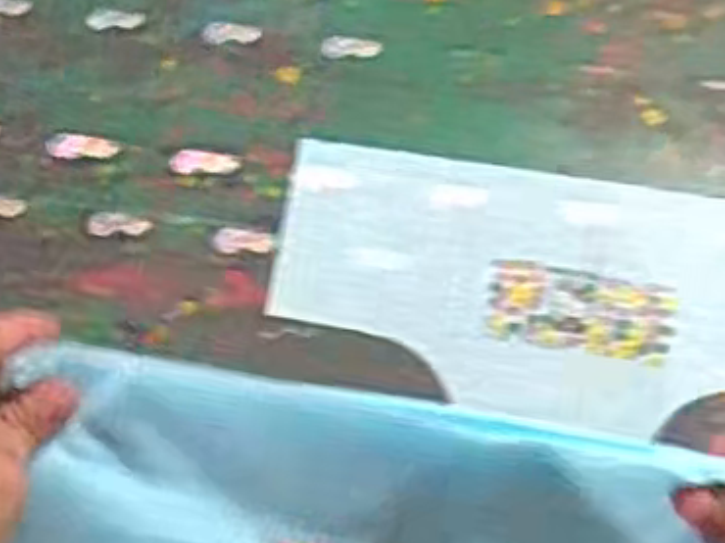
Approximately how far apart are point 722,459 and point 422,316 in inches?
8.47

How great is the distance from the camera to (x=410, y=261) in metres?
0.686

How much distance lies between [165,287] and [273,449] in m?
0.216

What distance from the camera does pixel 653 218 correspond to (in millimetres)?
709

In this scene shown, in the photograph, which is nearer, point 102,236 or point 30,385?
point 30,385

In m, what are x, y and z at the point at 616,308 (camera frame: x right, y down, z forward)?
(0.139, 0.021, 0.682)

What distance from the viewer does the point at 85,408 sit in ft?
1.536

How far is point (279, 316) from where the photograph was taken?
2.183ft

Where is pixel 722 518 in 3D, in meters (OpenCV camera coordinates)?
(0.142, 0.099, 0.491)

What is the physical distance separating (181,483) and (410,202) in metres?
0.279

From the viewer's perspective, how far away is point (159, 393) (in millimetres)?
476

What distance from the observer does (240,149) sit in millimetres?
730

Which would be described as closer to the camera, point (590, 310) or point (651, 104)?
point (590, 310)

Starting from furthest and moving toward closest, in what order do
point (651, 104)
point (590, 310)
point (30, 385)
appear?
point (651, 104), point (590, 310), point (30, 385)

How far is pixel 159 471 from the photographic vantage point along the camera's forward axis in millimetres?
478

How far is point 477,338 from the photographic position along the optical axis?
669 mm

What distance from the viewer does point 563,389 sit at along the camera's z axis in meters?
0.661

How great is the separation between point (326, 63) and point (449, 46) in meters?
0.078

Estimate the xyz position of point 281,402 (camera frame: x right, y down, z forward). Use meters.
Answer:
(-0.033, 0.053, 0.485)

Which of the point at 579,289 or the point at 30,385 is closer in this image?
the point at 30,385

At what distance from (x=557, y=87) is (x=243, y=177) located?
0.201 metres

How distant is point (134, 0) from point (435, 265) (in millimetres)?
278

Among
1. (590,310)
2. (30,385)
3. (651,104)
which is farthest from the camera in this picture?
(651,104)
